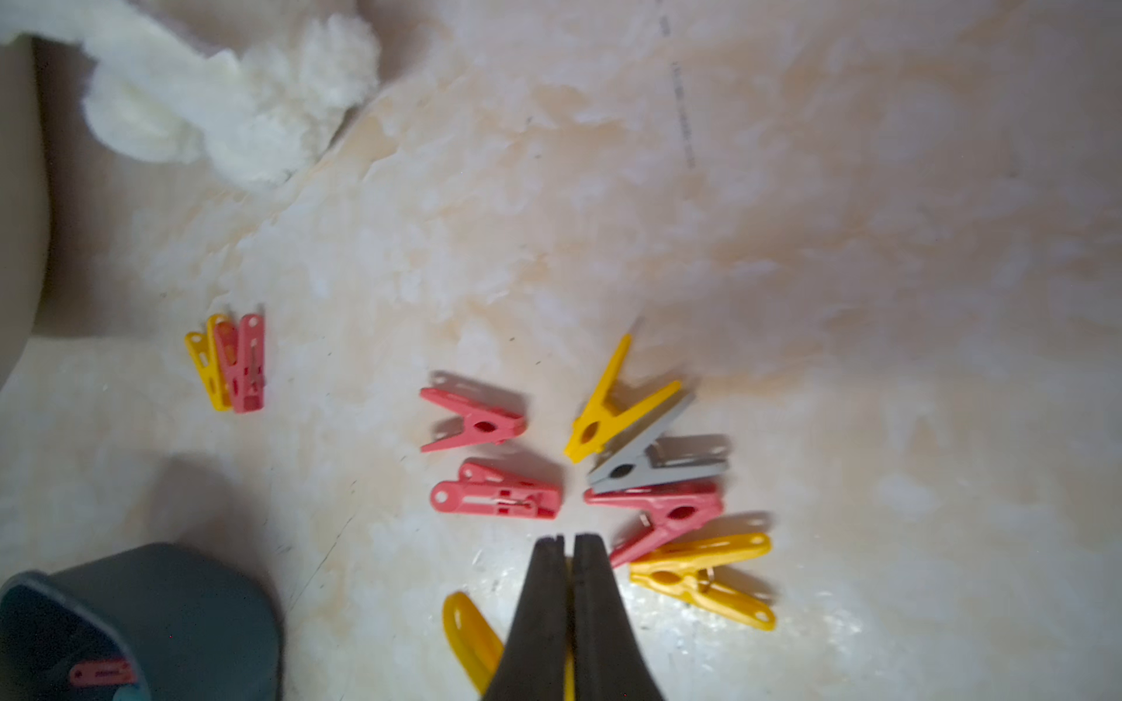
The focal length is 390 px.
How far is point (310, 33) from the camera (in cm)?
16.1
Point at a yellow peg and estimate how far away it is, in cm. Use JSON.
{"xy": [200, 344], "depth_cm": 25.5}
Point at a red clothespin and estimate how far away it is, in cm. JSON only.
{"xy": [488, 492], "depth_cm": 17.3}
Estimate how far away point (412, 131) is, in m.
0.209
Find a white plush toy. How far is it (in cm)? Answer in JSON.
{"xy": [181, 100], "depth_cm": 16.9}
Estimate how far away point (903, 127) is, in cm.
14.1
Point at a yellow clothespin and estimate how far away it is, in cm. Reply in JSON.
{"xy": [675, 571], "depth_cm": 15.7}
